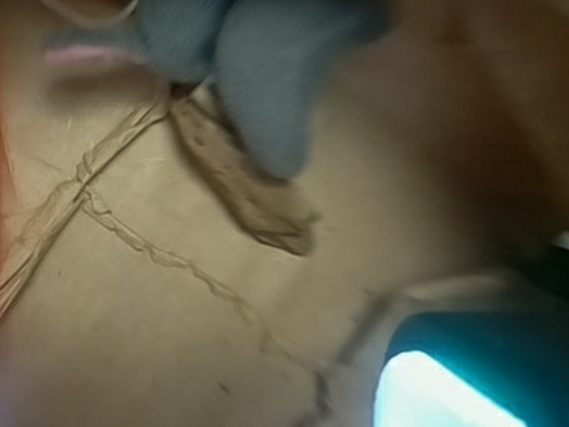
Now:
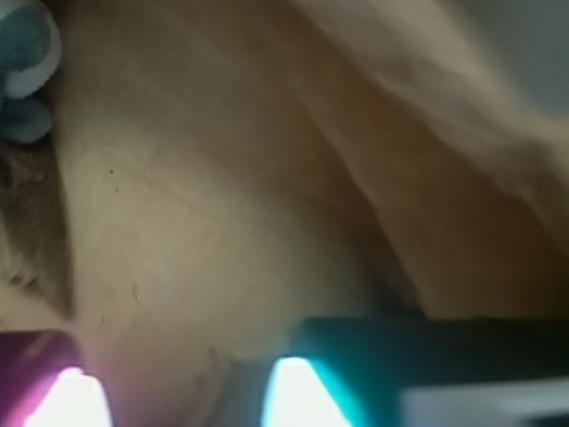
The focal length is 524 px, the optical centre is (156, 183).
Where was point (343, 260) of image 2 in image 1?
[473, 219]
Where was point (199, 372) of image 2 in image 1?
[357, 310]
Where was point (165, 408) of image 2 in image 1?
[328, 340]
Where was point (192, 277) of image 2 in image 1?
[352, 229]
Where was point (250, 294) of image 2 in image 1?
[399, 245]
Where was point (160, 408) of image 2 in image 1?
[324, 340]
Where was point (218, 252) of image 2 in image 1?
[375, 208]
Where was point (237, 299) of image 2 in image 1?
[389, 249]
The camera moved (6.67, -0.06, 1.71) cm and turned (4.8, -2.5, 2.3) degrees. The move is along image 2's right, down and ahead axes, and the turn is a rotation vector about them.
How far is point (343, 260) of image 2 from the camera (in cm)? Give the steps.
In image 1: (473, 219)
Lens distortion: too large to triangulate
Depth ≈ 16.4 cm
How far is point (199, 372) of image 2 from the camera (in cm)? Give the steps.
In image 1: (357, 310)
Lens distortion: small
Without the rotation = (357, 310) rotated by (-4.8, 2.5, -2.3) degrees = (395, 351)
Shift in x = 395 - 199 = 196 px
Pixels from centre = 395 - 156 = 239 px
Depth = (focal length * move right - pixels from centre * move ahead) / shift = (524 * 6.67 - 239 * 1.71) / 196 = (3495.08 - 408.69) / 196 = 3086.39 / 196 = 15.7 cm
